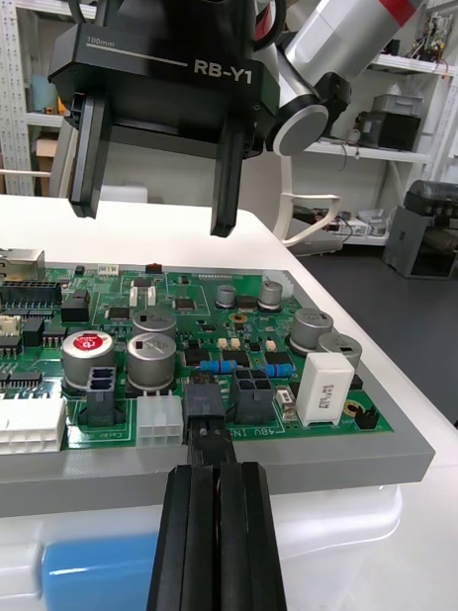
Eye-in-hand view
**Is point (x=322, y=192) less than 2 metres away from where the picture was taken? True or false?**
false

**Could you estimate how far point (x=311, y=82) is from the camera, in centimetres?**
around 45.8 centimetres

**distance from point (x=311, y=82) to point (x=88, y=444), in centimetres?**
around 48.0 centimetres

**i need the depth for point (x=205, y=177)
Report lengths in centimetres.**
around 309.1 centimetres

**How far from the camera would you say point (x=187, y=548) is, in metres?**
around 0.081 metres

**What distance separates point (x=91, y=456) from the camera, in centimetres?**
around 11.7 centimetres

